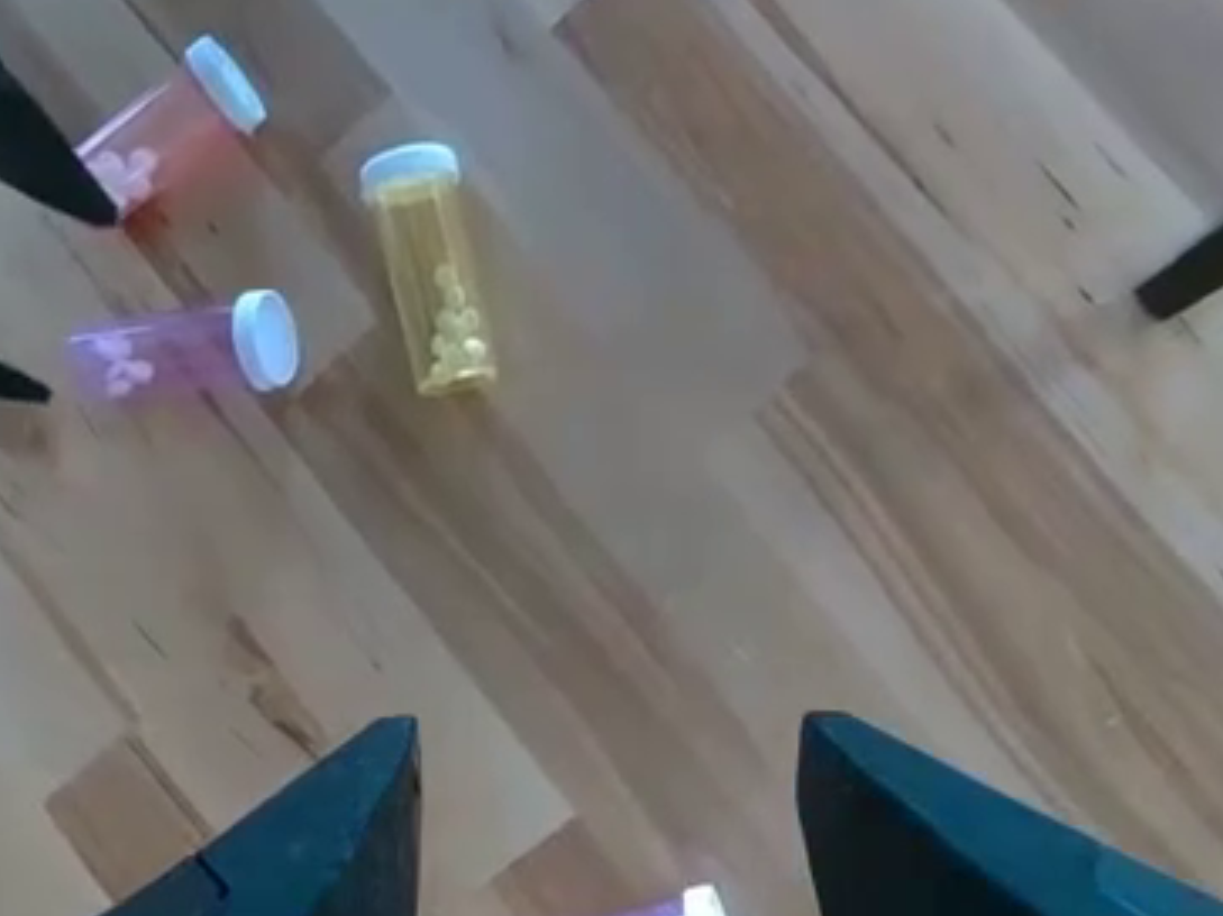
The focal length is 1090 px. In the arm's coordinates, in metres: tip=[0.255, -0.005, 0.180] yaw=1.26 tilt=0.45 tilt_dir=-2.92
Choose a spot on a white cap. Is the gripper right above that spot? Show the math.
White cap: pixel (220, 79)
Where the gripper would land: (732, 652)
Error right in the image ≈ -0.146 m
Error up in the image ≈ 0.166 m
Image right, in the arm's axes = (cos(yaw), sin(yaw)) = (cos(1.26), sin(1.26)) = (0.306, 0.952)
Image up, in the arm's axes = (-sin(yaw), cos(yaw)) = (-0.952, 0.306)
Move = error right · image right + error up · image up = -0.146 · (0.306, 0.952) + 0.166 · (-0.952, 0.306) = (-0.203, -0.088) m
New position = tip + move = (0.255, -0.005) + (-0.203, -0.088) = (0.052, -0.093) m
Distance to move = √((-0.203)² + (-0.088)²) = 0.221 m
Lined up (within 0.02 m)? 0.221 ≥ 0.02, so no
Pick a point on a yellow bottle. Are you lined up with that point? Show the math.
Yellow bottle: pixel (409, 180)
Where the gripper would land: (732, 652)
Error right in the image ≈ -0.086 m
Error up in the image ≈ 0.130 m
Image right, in the arm's axes = (cos(yaw), sin(yaw)) = (cos(1.26), sin(1.26)) = (0.306, 0.952)
Image up, in the arm's axes = (-sin(yaw), cos(yaw)) = (-0.952, 0.306)
Move = error right · image right + error up · image up = -0.086 · (0.306, 0.952) + 0.130 · (-0.952, 0.306) = (-0.150, -0.042) m
New position = tip + move = (0.255, -0.005) + (-0.150, -0.042) = (0.105, -0.047) m
Distance to move = √((-0.150)² + (-0.042)²) = 0.156 m
Lined up (within 0.02 m)? 0.156 ≥ 0.02, so no
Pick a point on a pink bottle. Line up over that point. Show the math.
Pink bottle: pixel (176, 133)
Where the gripper would land: (732, 652)
Error right in the image ≈ -0.162 m
Error up in the image ≈ 0.153 m
Image right, in the arm's axes = (cos(yaw), sin(yaw)) = (cos(1.26), sin(1.26)) = (0.306, 0.952)
Image up, in the arm's axes = (-sin(yaw), cos(yaw)) = (-0.952, 0.306)
Move = error right · image right + error up · image up = -0.162 · (0.306, 0.952) + 0.153 · (-0.952, 0.306) = (-0.195, -0.107) m
New position = tip + move = (0.255, -0.005) + (-0.195, -0.107) = (0.060, -0.112) m
Distance to move = √((-0.195)² + (-0.107)²) = 0.222 m
Lined up before moving (within 0.02 m)? 0.222 ≥ 0.02, so no
